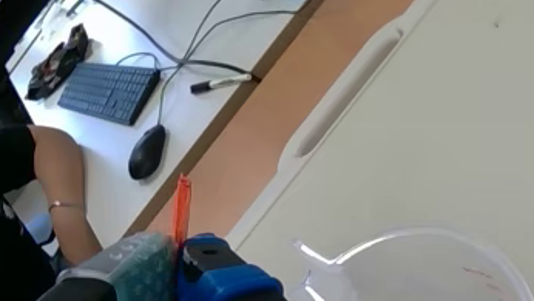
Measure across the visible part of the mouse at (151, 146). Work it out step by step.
True span ≈ 10.1 cm
Edge pixels: (135, 179), (162, 126)
Span in the image = √((162 − 135)² + (179 − 126)²) = 59 px
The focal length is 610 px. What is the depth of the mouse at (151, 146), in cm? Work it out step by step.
Distance = focal length × true span / span in the image = 610 × 10.1 / 59 = 104.4 cm
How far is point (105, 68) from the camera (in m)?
1.284
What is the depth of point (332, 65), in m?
0.796
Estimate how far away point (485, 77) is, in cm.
32.1
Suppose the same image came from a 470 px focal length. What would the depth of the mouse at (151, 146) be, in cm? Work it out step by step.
Distance = focal length × true span / span in the image = 470 × 10.1 / 59 = 80.5 cm
